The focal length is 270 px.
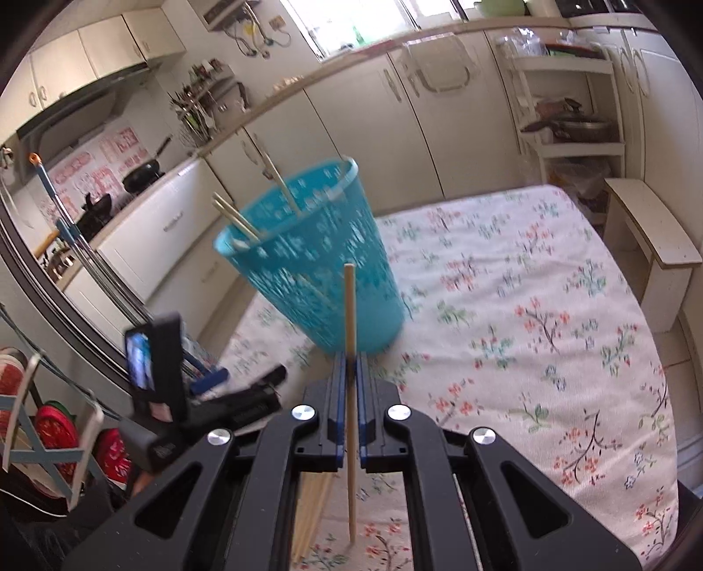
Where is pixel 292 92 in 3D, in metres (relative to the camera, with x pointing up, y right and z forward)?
(0.830, -0.244, 0.862)

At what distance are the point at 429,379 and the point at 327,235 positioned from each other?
143 millimetres

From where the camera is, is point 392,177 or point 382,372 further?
point 392,177

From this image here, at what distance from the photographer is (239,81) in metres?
1.239

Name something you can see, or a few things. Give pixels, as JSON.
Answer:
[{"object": "white bench", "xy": [650, 229]}, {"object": "single wooden chopstick", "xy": [349, 308]}]

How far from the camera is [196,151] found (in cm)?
149.6

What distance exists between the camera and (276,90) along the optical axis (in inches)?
39.31

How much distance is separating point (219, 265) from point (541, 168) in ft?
4.951

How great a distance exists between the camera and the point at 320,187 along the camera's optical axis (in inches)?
9.77

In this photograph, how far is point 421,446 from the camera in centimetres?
6.3

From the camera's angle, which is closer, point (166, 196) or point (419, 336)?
point (419, 336)

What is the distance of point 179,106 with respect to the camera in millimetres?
1274

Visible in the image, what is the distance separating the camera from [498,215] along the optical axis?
0.308m

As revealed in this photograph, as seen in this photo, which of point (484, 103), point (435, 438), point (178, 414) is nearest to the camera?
point (435, 438)

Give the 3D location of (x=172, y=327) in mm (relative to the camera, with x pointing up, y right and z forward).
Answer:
(-23, -130, 163)

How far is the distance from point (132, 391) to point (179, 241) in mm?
1170

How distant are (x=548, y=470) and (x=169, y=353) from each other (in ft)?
0.891

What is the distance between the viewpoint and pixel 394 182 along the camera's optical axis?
108.5 cm
